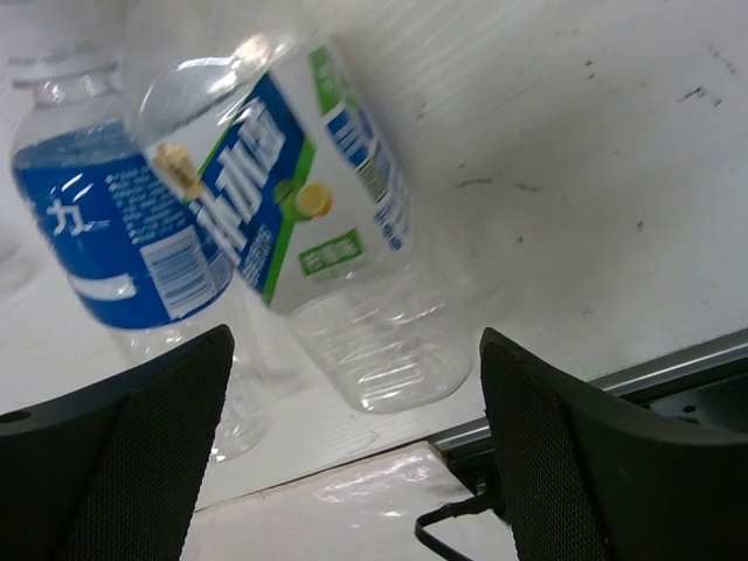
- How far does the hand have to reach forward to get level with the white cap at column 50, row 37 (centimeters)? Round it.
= 7
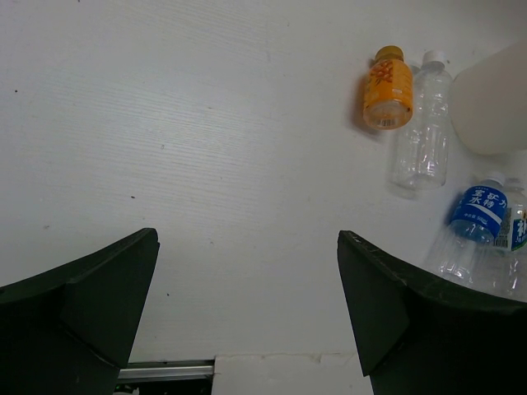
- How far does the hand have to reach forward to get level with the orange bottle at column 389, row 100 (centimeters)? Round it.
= 28
